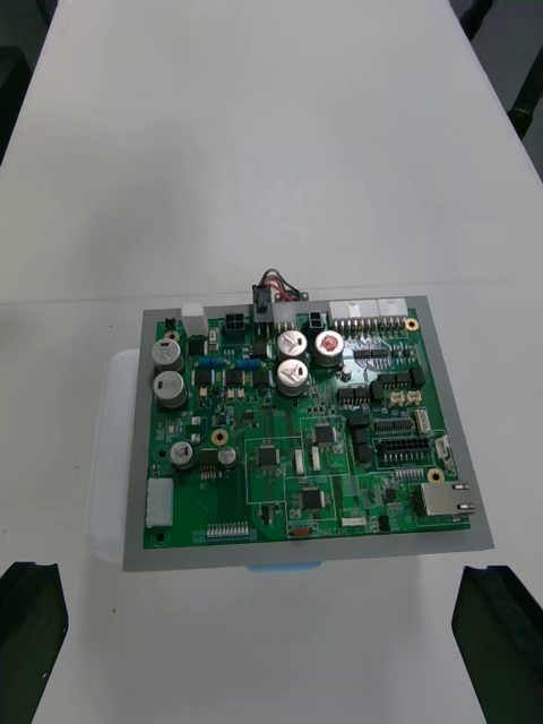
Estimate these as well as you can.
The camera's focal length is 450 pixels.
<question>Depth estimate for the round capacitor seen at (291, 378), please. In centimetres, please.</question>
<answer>25.4 centimetres</answer>
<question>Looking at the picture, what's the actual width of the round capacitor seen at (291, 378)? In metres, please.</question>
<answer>0.017 metres</answer>
